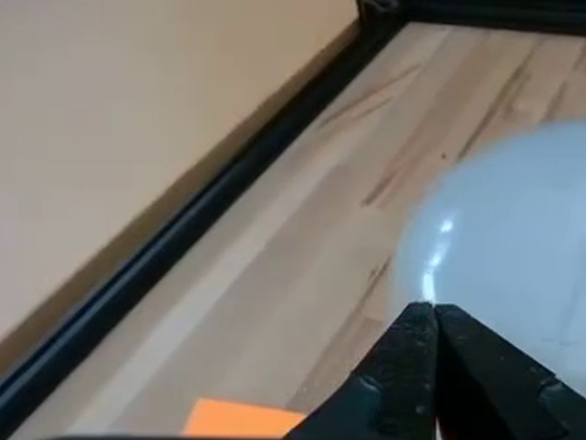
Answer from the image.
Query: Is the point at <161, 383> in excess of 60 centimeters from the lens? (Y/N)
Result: N
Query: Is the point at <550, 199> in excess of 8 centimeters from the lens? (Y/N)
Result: Y
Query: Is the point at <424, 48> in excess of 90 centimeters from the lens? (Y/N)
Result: N
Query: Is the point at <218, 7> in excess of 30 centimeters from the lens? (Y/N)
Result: Y
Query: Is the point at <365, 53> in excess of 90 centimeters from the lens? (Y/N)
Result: N
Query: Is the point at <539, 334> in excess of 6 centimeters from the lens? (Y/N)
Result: Y
